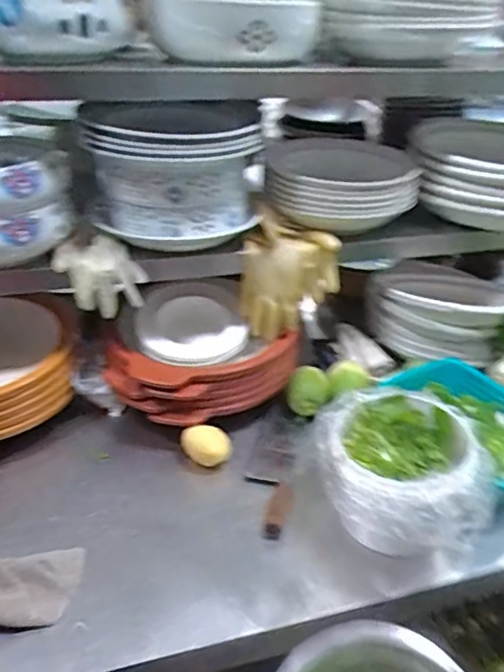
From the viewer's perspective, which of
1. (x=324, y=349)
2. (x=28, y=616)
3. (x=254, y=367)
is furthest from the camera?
(x=324, y=349)

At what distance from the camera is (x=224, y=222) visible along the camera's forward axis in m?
0.958

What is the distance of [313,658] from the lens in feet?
1.479

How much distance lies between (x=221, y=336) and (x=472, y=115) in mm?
941

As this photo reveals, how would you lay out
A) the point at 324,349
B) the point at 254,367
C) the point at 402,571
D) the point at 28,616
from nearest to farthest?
1. the point at 28,616
2. the point at 402,571
3. the point at 254,367
4. the point at 324,349

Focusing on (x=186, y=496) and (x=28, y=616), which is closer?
(x=28, y=616)

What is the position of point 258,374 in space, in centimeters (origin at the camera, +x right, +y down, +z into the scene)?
(1.1, 7.0, 101.8)

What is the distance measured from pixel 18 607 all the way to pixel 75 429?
354 mm

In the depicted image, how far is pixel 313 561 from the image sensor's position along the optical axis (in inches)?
32.24

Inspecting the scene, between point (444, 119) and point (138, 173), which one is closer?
point (138, 173)

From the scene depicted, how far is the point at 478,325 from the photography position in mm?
1132

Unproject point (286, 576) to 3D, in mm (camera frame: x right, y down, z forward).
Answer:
(49, 342, 796)

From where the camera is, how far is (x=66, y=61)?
75.9cm

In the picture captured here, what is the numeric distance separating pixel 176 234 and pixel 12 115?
39.3 cm

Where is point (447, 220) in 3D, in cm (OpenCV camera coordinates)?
(39.7, -23.5, 113.2)

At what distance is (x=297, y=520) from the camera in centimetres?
87.9

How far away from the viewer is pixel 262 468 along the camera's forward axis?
98.8 cm

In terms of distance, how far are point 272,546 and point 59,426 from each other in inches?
17.81

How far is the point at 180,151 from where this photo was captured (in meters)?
0.871

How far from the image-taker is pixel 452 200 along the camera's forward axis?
43.40 inches

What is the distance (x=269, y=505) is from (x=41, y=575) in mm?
346

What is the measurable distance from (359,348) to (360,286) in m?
0.303

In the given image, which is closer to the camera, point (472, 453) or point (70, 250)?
point (472, 453)
